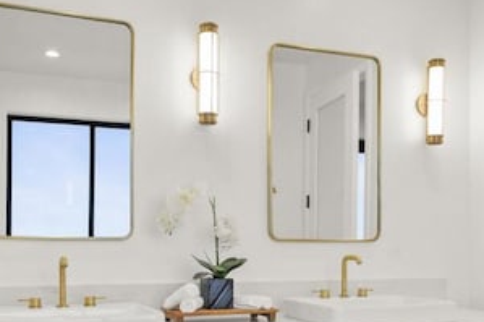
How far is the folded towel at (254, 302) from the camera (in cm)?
238.9
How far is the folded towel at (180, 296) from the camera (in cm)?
227.5
